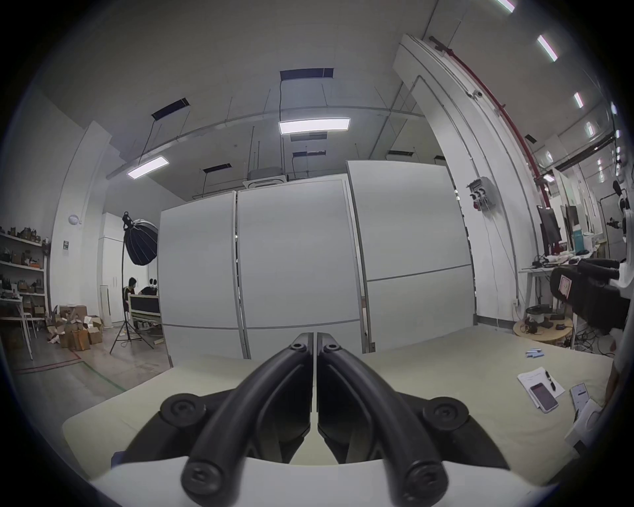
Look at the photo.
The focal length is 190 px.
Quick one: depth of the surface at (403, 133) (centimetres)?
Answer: 475.7 centimetres from the camera.
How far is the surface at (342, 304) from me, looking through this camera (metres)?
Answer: I'd estimate 1.449 metres.
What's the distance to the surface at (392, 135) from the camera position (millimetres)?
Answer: The camera is 4849 millimetres from the surface at (392, 135).
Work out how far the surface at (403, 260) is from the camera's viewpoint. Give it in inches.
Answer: Its depth is about 58.5 inches.
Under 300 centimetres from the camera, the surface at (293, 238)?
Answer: yes
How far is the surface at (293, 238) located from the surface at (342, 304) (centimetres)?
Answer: Straight line: 66.6 centimetres.
